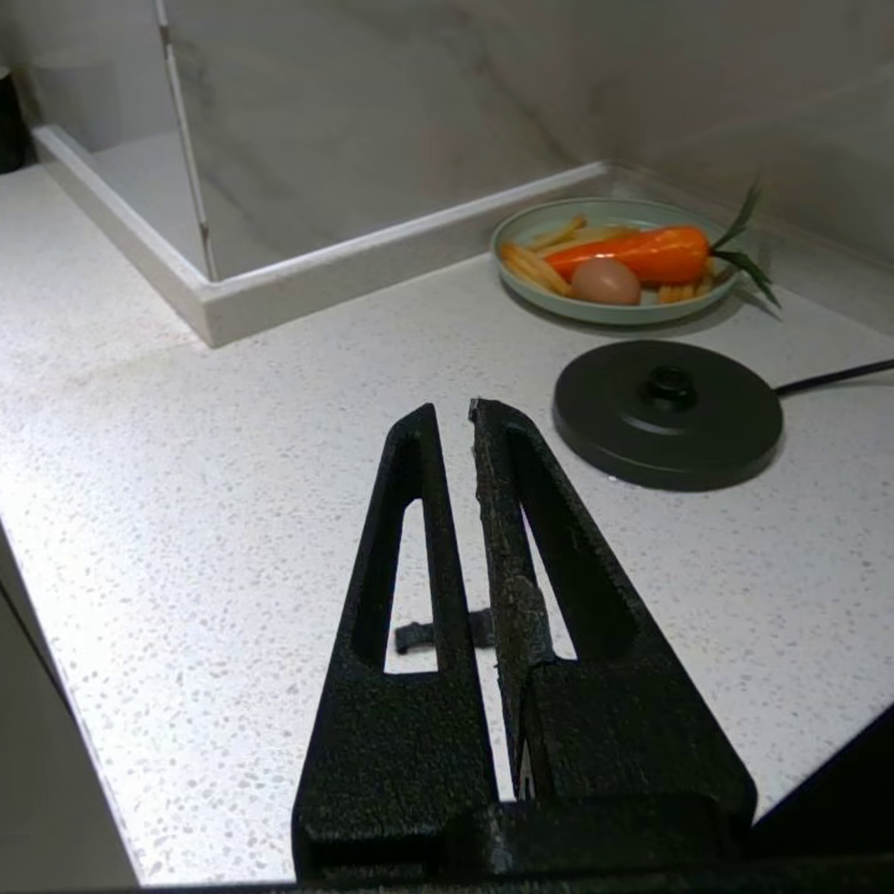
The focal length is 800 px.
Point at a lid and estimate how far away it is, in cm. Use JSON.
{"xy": [664, 407], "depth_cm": 49.4}
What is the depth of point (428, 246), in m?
0.670
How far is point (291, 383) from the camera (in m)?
0.564
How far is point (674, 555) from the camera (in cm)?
42.3
